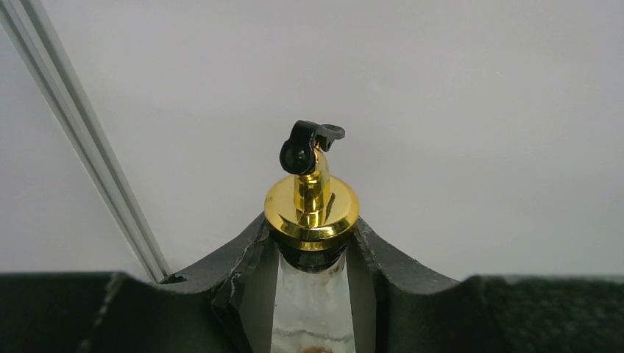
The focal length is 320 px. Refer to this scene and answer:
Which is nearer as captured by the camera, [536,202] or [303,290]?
[303,290]

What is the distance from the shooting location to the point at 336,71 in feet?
0.982

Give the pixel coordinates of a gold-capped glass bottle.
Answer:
(313, 309)

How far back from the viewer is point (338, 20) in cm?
27.2

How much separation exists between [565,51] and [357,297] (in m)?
0.266

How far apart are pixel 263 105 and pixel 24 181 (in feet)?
1.011

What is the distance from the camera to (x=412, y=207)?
1.236 ft

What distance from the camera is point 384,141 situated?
1.088 ft

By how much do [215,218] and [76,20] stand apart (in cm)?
29.4

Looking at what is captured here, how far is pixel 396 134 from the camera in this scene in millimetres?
324

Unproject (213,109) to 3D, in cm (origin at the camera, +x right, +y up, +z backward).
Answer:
(-11.6, 8.0, -36.2)

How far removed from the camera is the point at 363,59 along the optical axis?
28.7 cm

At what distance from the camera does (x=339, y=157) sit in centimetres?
35.9

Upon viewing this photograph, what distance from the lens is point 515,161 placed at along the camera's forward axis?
1.014ft

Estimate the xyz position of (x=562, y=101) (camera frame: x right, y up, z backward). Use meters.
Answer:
(0.208, 0.066, -0.266)

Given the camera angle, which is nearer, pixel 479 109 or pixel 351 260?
pixel 351 260

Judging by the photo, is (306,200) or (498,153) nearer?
(306,200)

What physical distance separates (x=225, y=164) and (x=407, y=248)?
0.263 meters
